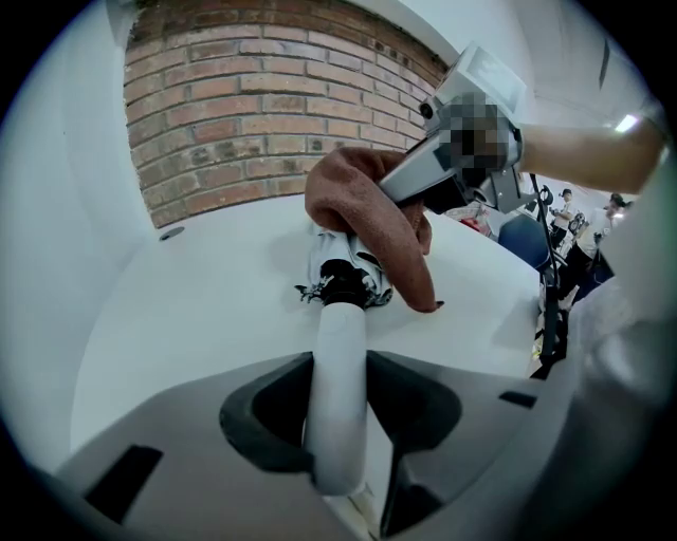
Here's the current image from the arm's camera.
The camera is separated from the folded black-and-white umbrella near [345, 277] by 118 millimeters.
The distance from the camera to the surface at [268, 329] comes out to 136 millimeters.
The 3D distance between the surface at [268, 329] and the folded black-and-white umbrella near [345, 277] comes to 87 millimeters.
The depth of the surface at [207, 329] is 127 millimeters.
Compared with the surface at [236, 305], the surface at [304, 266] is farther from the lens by 54 millimeters.
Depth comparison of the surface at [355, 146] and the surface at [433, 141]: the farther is the surface at [355, 146].
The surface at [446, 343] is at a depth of 128 millimeters.
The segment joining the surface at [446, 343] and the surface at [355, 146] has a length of 629 millimeters.
